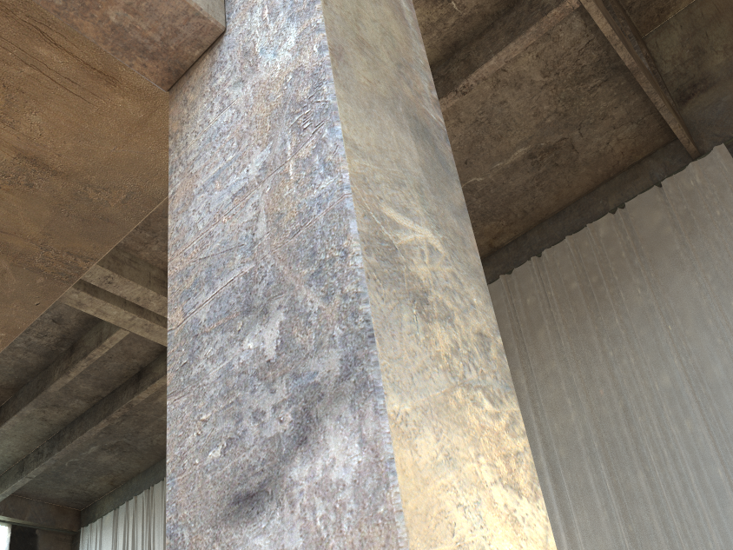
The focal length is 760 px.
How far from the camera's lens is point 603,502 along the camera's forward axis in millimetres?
9816

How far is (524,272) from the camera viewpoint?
1244 cm

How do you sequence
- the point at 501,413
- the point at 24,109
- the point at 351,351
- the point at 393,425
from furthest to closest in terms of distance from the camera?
the point at 24,109 → the point at 501,413 → the point at 351,351 → the point at 393,425

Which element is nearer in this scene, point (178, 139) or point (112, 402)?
point (178, 139)

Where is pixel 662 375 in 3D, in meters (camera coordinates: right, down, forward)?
(3.91, 1.33, 10.10)

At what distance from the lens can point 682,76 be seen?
1228cm

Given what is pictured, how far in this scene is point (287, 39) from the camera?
2.38 meters

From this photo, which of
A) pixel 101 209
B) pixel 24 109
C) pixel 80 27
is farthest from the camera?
pixel 101 209

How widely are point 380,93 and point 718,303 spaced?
8948 mm

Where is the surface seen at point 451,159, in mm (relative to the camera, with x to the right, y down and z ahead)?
(273, -366, 2573)

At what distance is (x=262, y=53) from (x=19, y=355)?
13.0 m

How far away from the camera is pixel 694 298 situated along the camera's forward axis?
1031 centimetres

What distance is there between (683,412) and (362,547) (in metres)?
9.38

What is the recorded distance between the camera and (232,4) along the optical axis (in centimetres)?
276

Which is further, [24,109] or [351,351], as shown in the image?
[24,109]

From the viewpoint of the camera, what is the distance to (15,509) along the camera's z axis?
58.5 ft

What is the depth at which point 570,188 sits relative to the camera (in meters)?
12.4

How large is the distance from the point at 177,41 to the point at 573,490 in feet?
29.5

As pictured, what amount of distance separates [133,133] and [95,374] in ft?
39.2

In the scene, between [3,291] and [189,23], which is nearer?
[189,23]

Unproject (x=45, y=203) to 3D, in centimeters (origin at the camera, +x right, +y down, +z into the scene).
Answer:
(-160, -35, 387)

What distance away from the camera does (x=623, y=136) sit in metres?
11.7

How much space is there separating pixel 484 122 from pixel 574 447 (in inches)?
184
